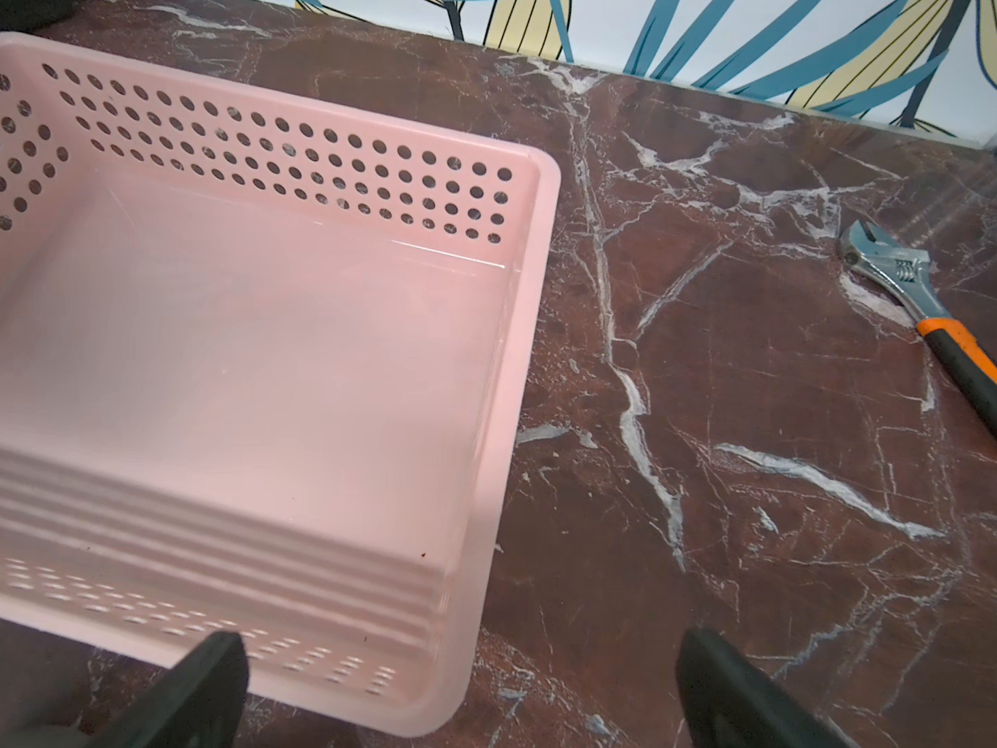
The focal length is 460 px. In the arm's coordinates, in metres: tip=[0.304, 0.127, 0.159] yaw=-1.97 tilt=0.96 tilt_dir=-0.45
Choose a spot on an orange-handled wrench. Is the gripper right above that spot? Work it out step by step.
Orange-handled wrench: at (897, 265)
Where the gripper would land: (449, 657)
Offset right in the image ≈ 0.321 m
Offset up in the image ≈ 0.234 m
Image right, in the arm's axes = (cos(yaw), sin(yaw)) = (cos(-1.97), sin(-1.97)) = (-0.389, -0.921)
Image up, in the arm's axes = (-sin(yaw), cos(yaw)) = (0.921, -0.389)
Move = offset right × image right + offset up × image up = 0.321 × (-0.389, -0.921) + 0.234 × (0.921, -0.389) = (0.091, -0.387) m
New position = tip + move = (0.304, 0.127) + (0.091, -0.387) = (0.395, -0.260) m
Length of the move = √(0.091² + (-0.387)²) = 0.398 m
Lined up (within 0.02 m)? 0.398 ≥ 0.02, so no
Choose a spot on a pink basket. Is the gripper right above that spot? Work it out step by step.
Pink basket: at (174, 379)
Where the gripper would land: (449, 657)
Offset right in the image ≈ -0.162 m
Offset up in the image ≈ 0.135 m
Image right, in the arm's axes = (cos(yaw), sin(yaw)) = (cos(-1.97), sin(-1.97)) = (-0.389, -0.921)
Image up, in the arm's axes = (-sin(yaw), cos(yaw)) = (0.921, -0.389)
Move = offset right × image right + offset up × image up = -0.162 × (-0.389, -0.921) + 0.135 × (0.921, -0.389) = (0.187, 0.097) m
New position = tip + move = (0.304, 0.127) + (0.187, 0.097) = (0.491, 0.224) m
Length of the move = √(0.187² + 0.097²) = 0.211 m
Lined up (within 0.02 m)? 0.211 ≥ 0.02, so no
